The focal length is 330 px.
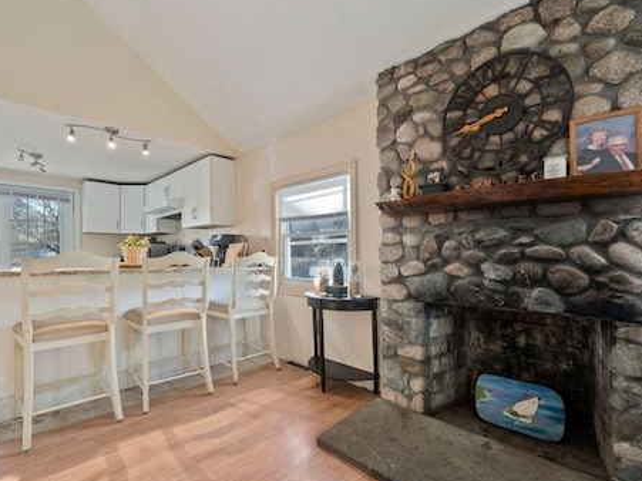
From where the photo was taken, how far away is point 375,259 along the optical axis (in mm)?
2570

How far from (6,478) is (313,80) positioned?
308 centimetres

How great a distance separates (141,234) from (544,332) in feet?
17.2

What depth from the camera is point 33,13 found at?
2.52 meters

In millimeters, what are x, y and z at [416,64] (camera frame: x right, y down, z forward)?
(625, -1156, 2277)

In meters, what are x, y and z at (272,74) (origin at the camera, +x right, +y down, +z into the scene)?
(-0.41, -1.36, 2.80)

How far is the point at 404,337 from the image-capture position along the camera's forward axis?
85.0 inches

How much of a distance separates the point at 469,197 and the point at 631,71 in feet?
2.68

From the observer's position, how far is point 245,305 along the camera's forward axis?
9.66 ft

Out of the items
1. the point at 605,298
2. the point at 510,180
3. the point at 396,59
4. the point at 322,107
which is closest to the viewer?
the point at 605,298

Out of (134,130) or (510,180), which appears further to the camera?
(134,130)

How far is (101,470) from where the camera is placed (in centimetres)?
154

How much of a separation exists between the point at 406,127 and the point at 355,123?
582mm

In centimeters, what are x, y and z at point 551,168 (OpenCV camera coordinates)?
(109, -33, 162)

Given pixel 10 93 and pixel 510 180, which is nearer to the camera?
pixel 510 180

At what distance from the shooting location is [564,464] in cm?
162

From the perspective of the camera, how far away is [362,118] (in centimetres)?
269

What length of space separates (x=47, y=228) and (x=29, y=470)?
4409mm

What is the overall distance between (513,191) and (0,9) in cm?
364

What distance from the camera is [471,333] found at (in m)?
2.34

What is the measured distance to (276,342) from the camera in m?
3.33

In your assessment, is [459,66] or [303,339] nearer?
[459,66]

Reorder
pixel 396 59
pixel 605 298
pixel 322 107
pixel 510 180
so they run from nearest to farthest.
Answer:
pixel 605 298 < pixel 510 180 < pixel 396 59 < pixel 322 107
